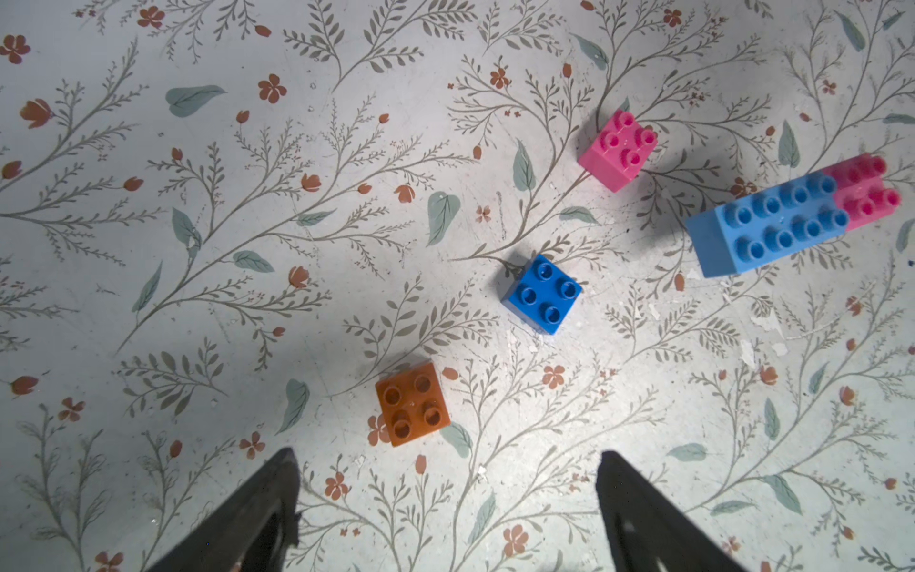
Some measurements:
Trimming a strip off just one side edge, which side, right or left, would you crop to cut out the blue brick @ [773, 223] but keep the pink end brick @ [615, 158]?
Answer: right
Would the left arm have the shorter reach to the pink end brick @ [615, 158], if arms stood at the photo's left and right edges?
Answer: no
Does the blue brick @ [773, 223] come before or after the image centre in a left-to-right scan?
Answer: after
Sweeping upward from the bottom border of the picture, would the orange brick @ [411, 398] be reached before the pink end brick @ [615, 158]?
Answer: yes
